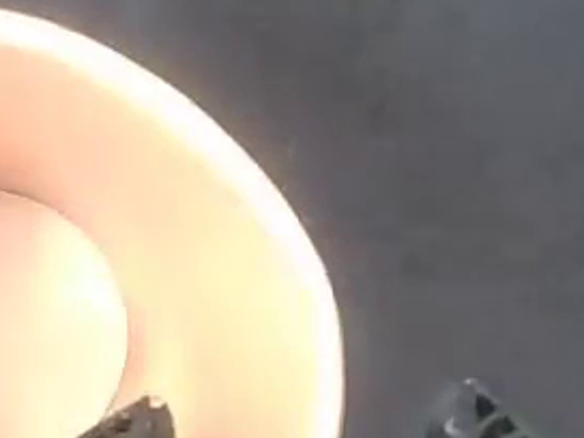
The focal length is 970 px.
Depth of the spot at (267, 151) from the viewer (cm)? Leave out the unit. 21.1
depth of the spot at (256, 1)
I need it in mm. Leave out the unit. 210
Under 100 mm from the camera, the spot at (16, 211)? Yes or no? No.
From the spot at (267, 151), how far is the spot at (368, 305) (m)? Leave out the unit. 0.041
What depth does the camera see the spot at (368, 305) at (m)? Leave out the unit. 0.218
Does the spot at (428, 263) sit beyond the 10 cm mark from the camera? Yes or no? Yes.
